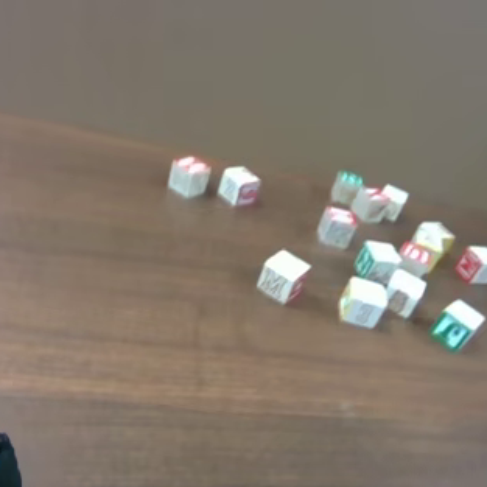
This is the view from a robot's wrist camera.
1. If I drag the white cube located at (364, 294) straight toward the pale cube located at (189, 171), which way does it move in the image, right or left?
left
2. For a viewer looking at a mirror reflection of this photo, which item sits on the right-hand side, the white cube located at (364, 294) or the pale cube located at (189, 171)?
the pale cube
